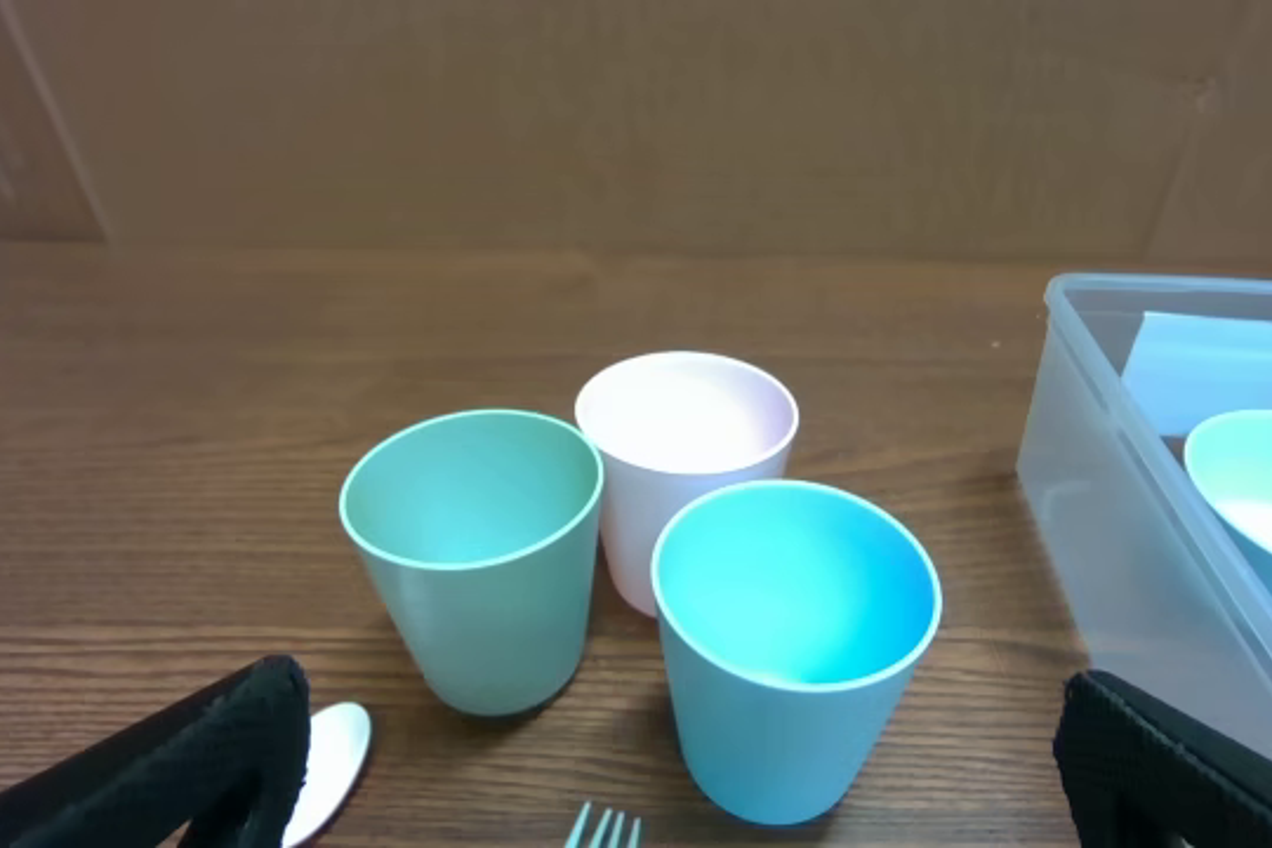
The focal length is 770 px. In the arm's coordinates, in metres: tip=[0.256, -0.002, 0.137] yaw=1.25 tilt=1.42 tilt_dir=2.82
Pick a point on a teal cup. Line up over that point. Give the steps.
Teal cup: at (469, 495)
Going straight down, the gripper lands: below the picture
Error right in the picture ≈ -0.075 m
Error up in the picture ≈ 0.153 m
Picture right, in the arm's axes = (cos(yaw), sin(yaw)) = (cos(1.25), sin(1.25)) = (0.315, 0.949)
Picture up, in the arm's axes = (-sin(yaw), cos(yaw)) = (-0.949, 0.315)
Move = error right * picture right + error up * picture up = -0.075 * (0.315, 0.949) + 0.153 * (-0.949, 0.315) = (-0.169, -0.023) m
Goal = tip + move = (0.256, -0.002) + (-0.169, -0.023) = (0.087, -0.025) m
Length of the move = sqrt((-0.169)^2 + (-0.023)^2) = 0.171 m
Lined up to begin with (within 0.02 m)? 0.171 >= 0.02, so no
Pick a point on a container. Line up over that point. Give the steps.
Container: at (1171, 349)
Going straight down, the gripper lands: below the picture
Error right in the picture ≈ 0.216 m
Error up in the picture ≈ 0.236 m
Picture right, in the arm's axes = (cos(yaw), sin(yaw)) = (cos(1.25), sin(1.25)) = (0.315, 0.949)
Picture up, in the arm's axes = (-sin(yaw), cos(yaw)) = (-0.949, 0.315)
Move = error right * picture right + error up * picture up = 0.216 * (0.315, 0.949) + 0.236 * (-0.949, 0.315) = (-0.156, 0.279) m
Goal = tip + move = (0.256, -0.002) + (-0.156, 0.279) = (0.100, 0.277) m
Length of the move = sqrt((-0.156)^2 + 0.279^2) = 0.320 m
Lined up to begin with (within 0.02 m)? 0.320 >= 0.02, so no
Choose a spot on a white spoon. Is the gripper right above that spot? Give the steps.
White spoon: at (340, 726)
Going straight down, the gripper lands: below the picture
Error right in the picture ≈ -0.109 m
Error up in the picture ≈ 0.090 m
Picture right, in the arm's axes = (cos(yaw), sin(yaw)) = (cos(1.25), sin(1.25)) = (0.315, 0.949)
Picture up, in the arm's axes = (-sin(yaw), cos(yaw)) = (-0.949, 0.315)
Move = error right * picture right + error up * picture up = -0.109 * (0.315, 0.949) + 0.090 * (-0.949, 0.315) = (-0.120, -0.075) m
Goal = tip + move = (0.256, -0.002) + (-0.120, -0.075) = (0.136, -0.077) m
Length of the move = sqrt((-0.120)^2 + (-0.075)^2) = 0.142 m
Lined up (within 0.02 m)? 0.142 >= 0.02, so no
